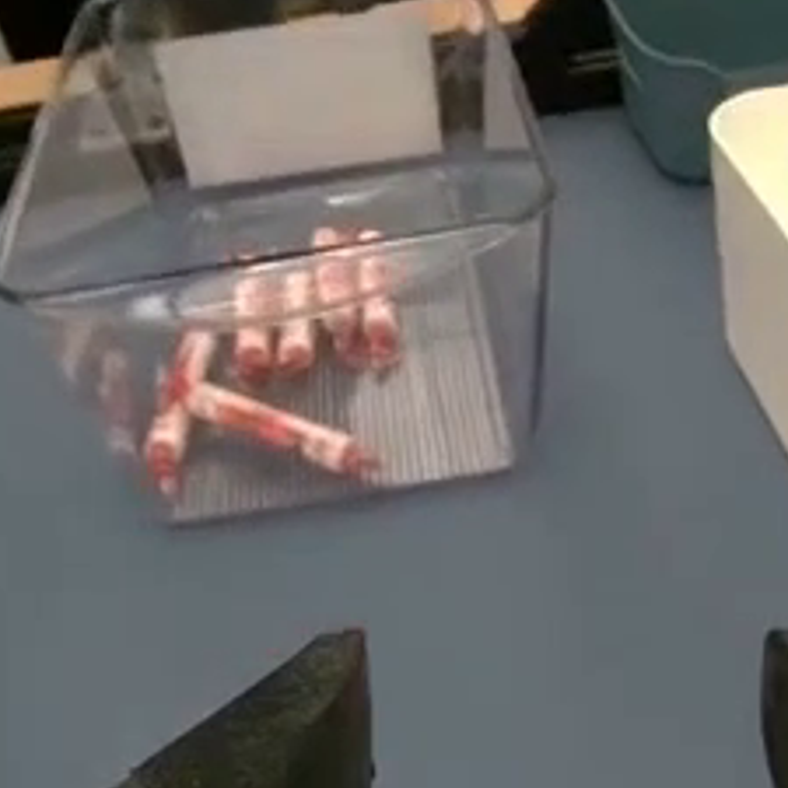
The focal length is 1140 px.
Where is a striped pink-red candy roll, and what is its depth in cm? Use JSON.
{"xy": [225, 408], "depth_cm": 33.0}
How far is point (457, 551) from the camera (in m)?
0.351
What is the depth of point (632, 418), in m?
0.388
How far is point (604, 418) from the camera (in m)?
0.389
